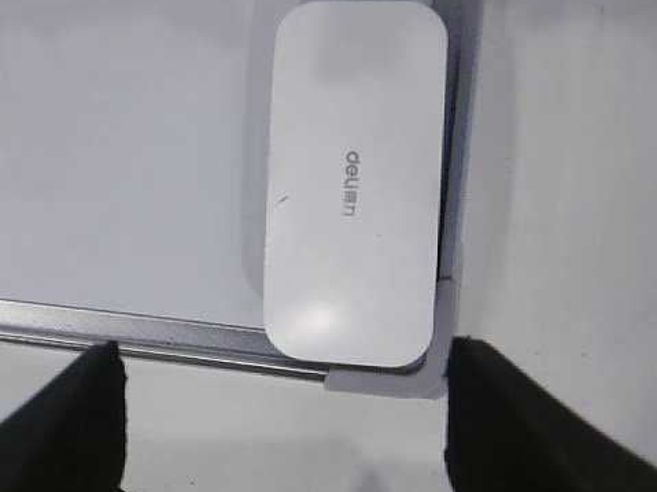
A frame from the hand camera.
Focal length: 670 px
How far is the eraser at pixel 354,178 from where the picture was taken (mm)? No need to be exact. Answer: 243 millimetres
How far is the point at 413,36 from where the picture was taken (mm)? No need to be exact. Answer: 246 millimetres
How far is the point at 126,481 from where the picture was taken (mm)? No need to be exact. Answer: 290 millimetres
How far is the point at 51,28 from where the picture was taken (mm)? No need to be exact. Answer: 283 millimetres
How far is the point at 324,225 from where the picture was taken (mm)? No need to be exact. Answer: 242 millimetres
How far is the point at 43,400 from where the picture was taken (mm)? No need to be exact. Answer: 92 millimetres
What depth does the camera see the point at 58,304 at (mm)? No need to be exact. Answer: 284 millimetres
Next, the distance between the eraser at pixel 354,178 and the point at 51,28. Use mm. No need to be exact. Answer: 151 millimetres
